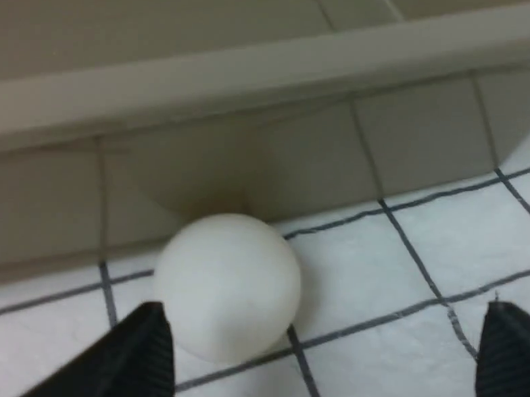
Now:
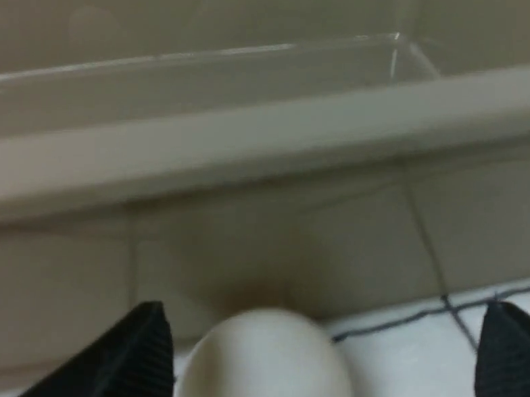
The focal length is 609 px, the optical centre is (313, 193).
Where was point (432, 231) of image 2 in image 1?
[369, 144]
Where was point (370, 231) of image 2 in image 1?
[315, 145]
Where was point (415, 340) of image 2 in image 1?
[355, 237]
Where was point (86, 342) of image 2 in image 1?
[67, 244]
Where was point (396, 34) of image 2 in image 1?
out of view
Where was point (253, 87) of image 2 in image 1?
[203, 3]
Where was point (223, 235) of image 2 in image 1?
[188, 151]
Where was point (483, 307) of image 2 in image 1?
[413, 208]
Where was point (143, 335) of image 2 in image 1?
on the gripper
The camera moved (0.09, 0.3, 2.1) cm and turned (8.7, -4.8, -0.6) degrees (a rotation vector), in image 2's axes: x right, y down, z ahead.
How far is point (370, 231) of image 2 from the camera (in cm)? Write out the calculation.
Same point in image 1: (315, 145)
Lens distortion: small
With the camera's turn undone = (315, 145) rotated by (-8.7, 4.8, 0.6) degrees = (366, 238)
Parallax in y = 238 - 231 = 7 px, too small to triangulate
Depth ≈ 13.4 cm
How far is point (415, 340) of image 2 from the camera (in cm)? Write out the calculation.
Same point in image 1: (355, 237)
Lens distortion: small
With the camera's turn undone = (355, 237) rotated by (-8.7, 4.8, 0.6) degrees = (407, 333)
Parallax in x = 407 - 415 = -8 px, too small to triangulate
Depth ≈ 17.4 cm
